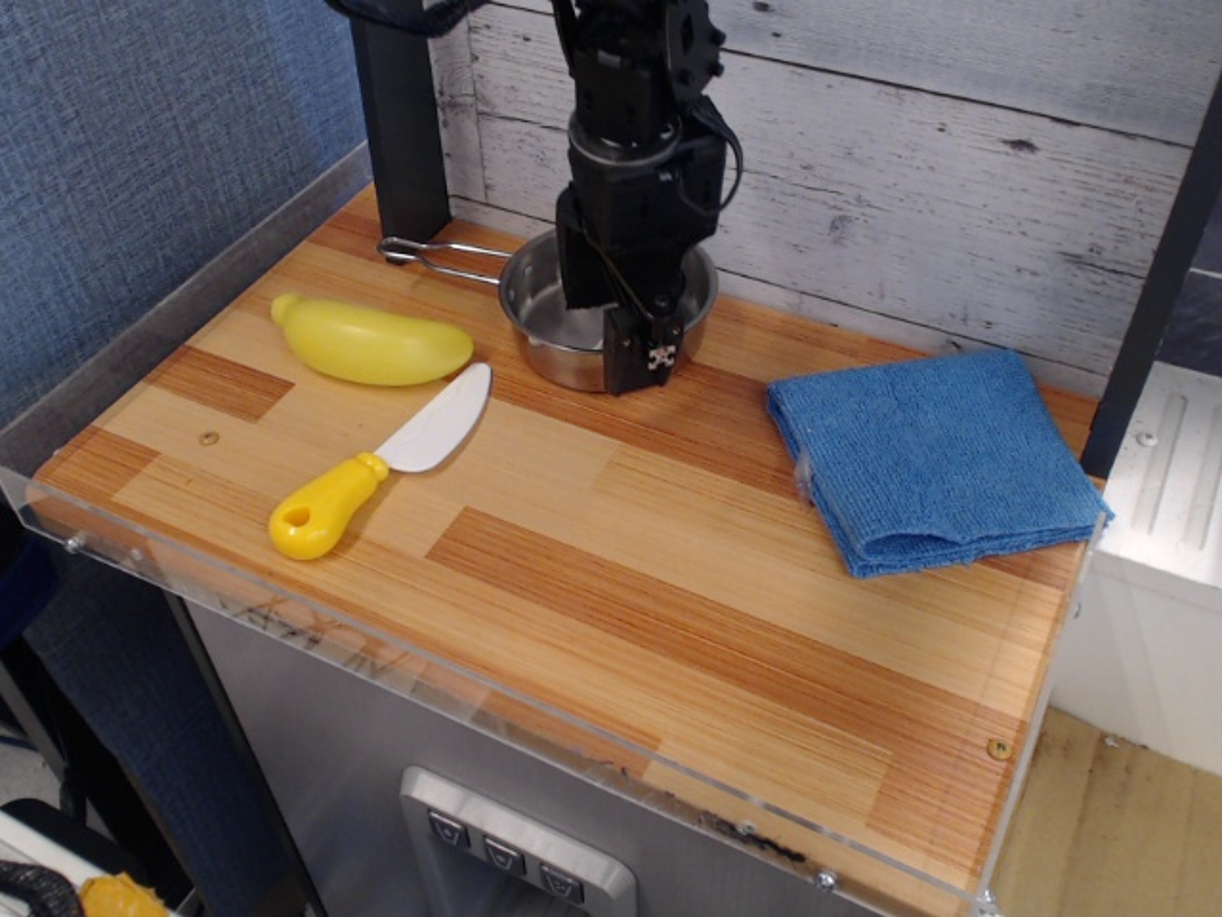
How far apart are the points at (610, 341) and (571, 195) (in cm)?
7.1
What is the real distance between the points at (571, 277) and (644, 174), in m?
0.093
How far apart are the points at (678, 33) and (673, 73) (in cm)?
1.5
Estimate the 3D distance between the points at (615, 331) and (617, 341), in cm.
0.5
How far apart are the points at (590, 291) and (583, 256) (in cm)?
2.1
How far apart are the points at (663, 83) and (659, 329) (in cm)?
8.7
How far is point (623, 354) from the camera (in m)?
0.443
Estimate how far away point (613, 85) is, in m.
0.384
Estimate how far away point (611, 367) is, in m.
0.455
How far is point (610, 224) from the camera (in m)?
0.423
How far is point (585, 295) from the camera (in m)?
0.506
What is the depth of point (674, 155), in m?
0.408
